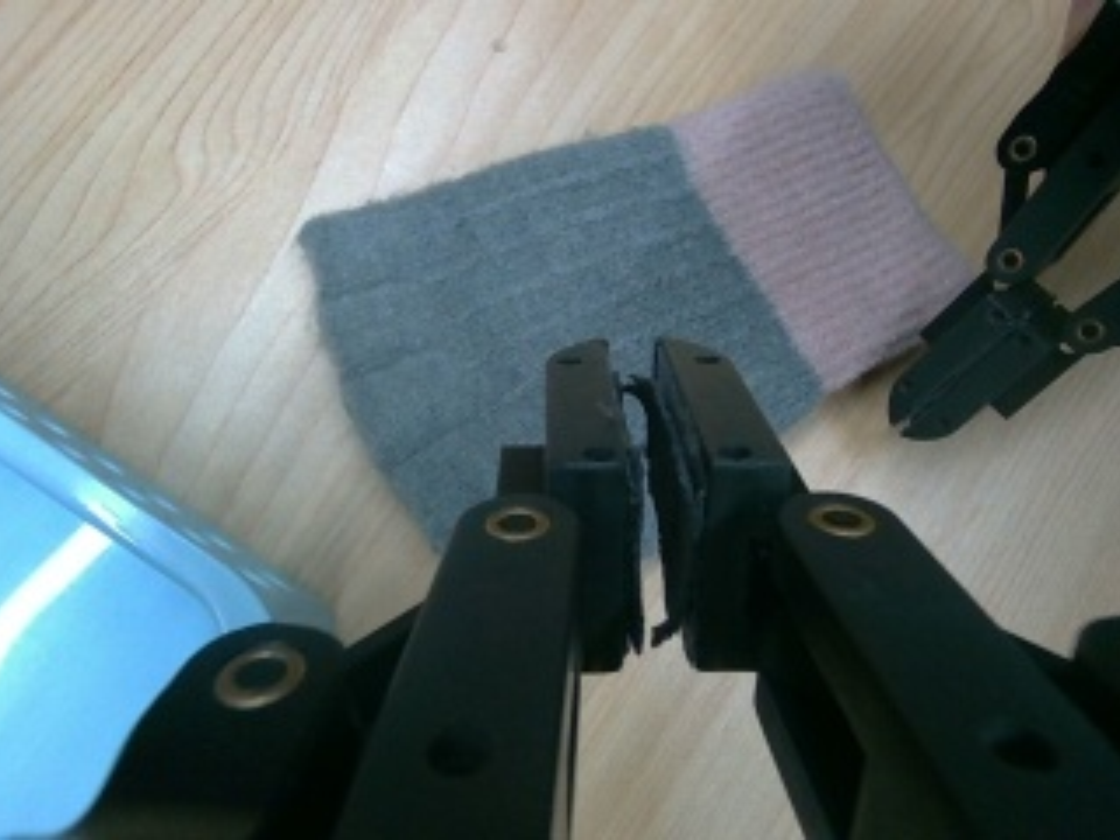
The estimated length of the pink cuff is 8.2 centimetres.
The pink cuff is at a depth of 20.6 centimetres.
